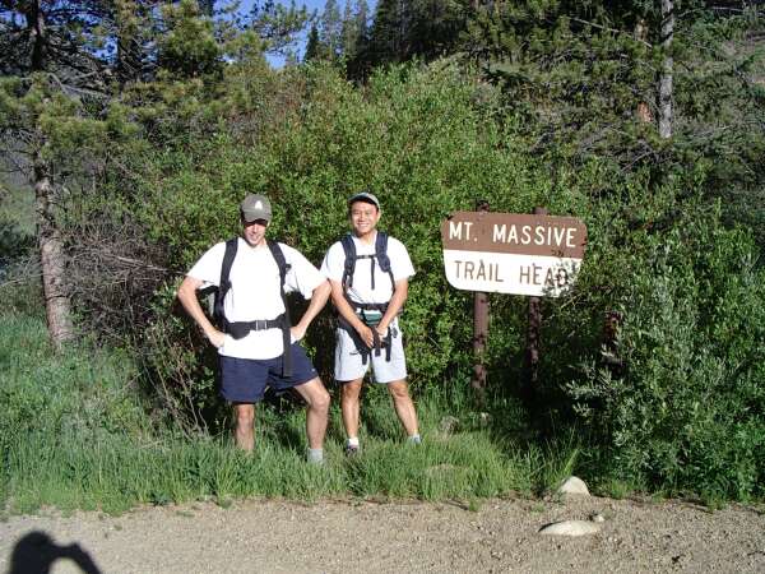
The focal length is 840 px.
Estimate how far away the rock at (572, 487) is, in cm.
490.0
